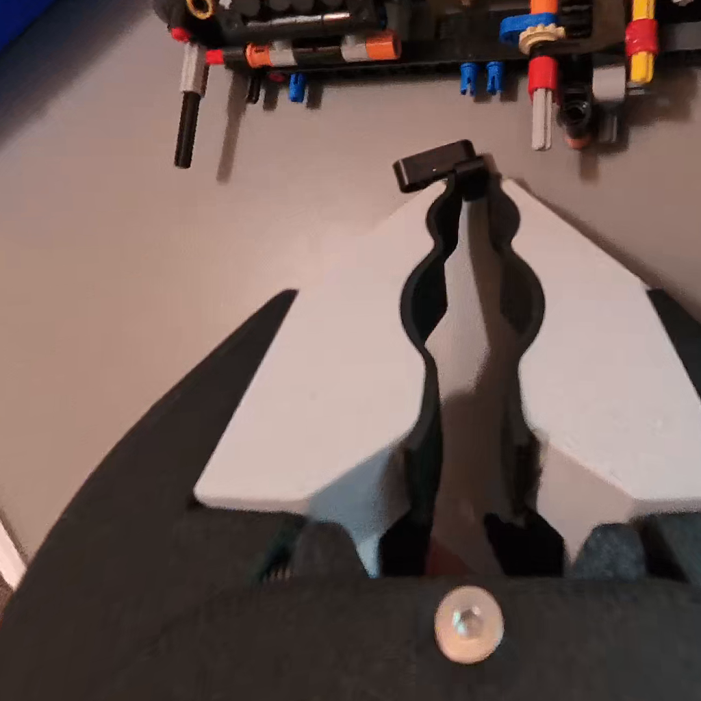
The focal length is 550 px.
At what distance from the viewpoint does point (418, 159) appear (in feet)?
0.48

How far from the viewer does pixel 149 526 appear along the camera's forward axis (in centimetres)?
7.2

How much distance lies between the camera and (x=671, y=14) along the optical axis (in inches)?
4.66

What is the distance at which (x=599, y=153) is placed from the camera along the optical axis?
0.442ft

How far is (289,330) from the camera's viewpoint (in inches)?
3.62

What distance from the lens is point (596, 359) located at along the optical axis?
0.253 ft

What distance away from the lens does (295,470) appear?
0.07 meters

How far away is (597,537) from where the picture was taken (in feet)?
0.19
